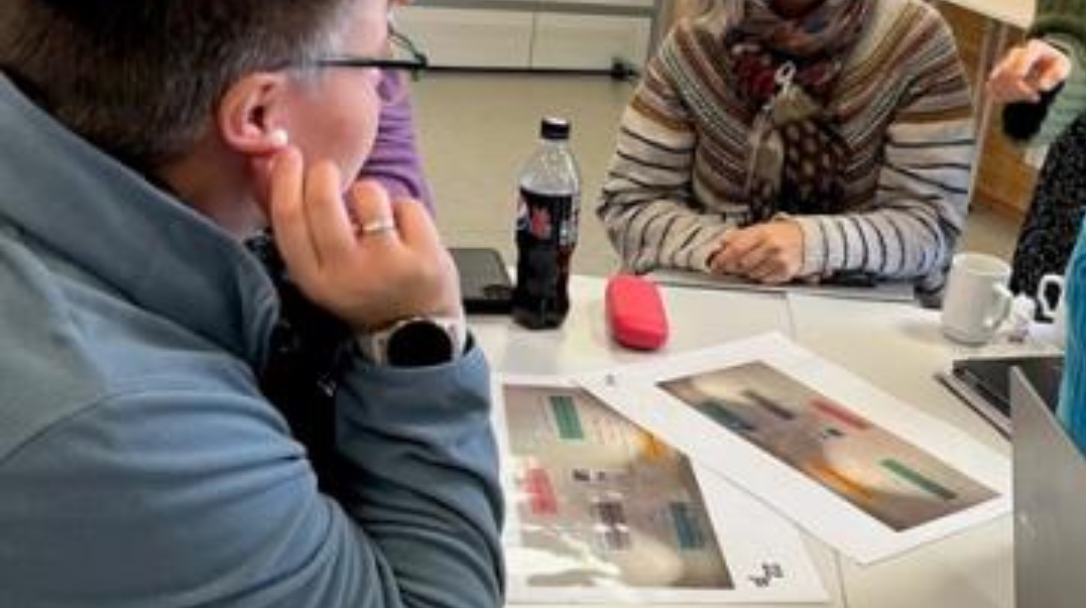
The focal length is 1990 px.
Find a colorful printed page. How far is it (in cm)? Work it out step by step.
Pixel: (815, 443)
Edges: (588, 376), (1005, 512)
Apparent size = √((1005 − 588)² + (512 − 376)²) = 439 px
Real size ≈ 35.5 cm
Depth = focal length × real size ÷ apparent size = 1990 × 35.5 ÷ 439 = 160.9 cm
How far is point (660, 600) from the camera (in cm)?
135.5
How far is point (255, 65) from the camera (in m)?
1.14
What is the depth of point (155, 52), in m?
1.11
